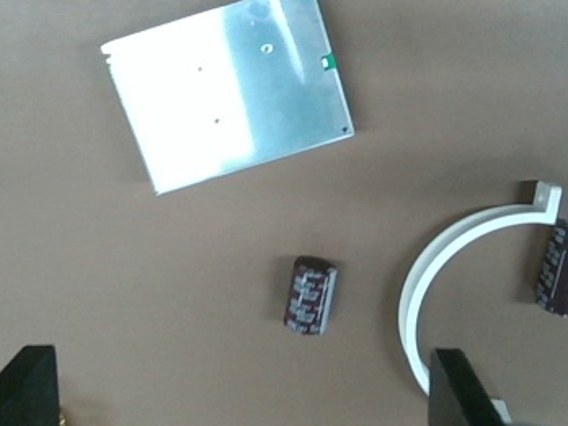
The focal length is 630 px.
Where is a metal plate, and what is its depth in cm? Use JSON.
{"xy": [229, 88], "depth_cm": 38.5}
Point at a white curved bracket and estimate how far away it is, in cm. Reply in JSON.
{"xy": [479, 226], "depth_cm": 42.3}
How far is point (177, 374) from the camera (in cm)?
46.6
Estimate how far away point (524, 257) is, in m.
0.453
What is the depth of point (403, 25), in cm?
41.7
